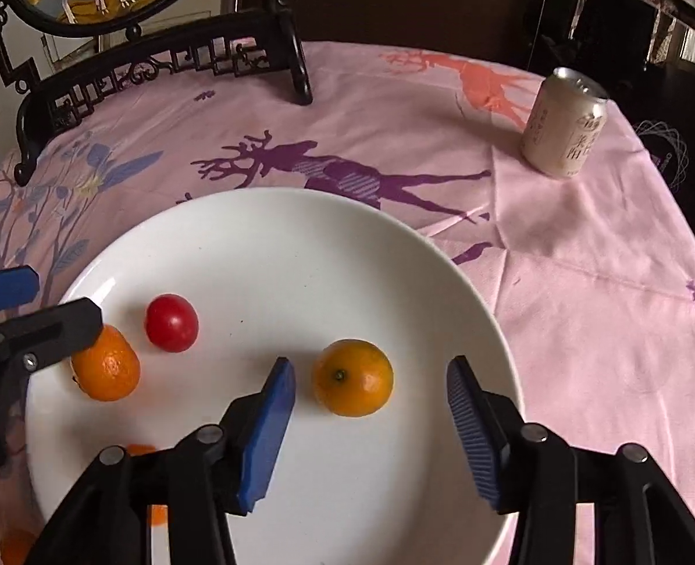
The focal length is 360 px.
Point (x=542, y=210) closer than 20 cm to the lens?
no
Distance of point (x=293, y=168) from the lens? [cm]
26.6 cm
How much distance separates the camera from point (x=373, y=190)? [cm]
25.1 cm
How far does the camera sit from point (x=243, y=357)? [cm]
18.1 cm
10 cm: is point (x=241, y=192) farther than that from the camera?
yes
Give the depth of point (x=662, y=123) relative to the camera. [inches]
25.2 in
